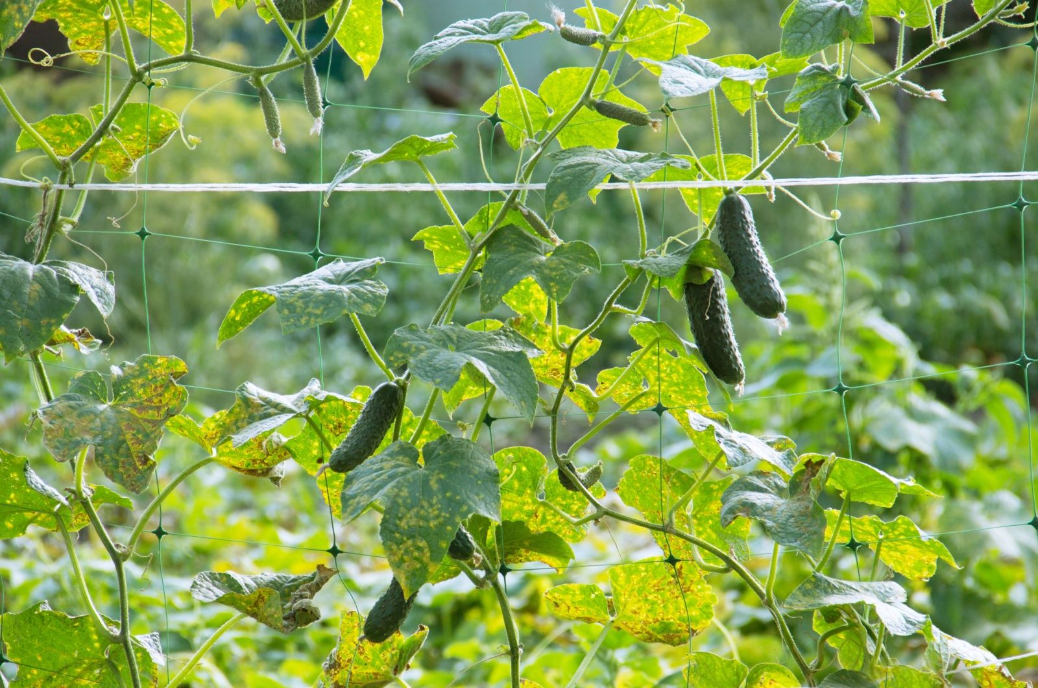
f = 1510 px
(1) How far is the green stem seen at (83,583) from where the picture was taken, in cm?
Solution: 129.1 cm
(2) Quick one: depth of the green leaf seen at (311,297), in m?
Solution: 1.202 m
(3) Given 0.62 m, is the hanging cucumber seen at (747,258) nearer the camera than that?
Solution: nope
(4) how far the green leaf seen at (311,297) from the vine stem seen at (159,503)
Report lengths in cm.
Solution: 25.6 cm
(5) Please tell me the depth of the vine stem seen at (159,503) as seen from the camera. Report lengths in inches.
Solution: 51.8 in
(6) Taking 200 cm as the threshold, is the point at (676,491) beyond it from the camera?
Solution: nope
